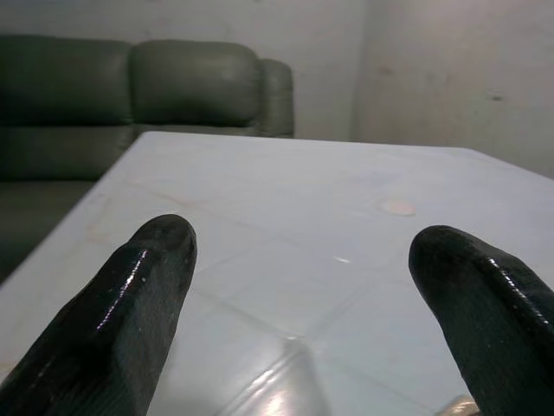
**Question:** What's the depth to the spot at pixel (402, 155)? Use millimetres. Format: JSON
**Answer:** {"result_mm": 840}

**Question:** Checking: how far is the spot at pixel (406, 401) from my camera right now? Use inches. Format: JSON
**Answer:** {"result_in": 7.9}

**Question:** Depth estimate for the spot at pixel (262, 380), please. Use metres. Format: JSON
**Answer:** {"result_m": 0.207}

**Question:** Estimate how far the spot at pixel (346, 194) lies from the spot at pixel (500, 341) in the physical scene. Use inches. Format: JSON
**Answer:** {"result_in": 17.4}

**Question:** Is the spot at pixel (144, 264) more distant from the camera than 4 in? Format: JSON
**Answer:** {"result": false}

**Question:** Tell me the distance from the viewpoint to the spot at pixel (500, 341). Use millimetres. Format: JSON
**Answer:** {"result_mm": 66}

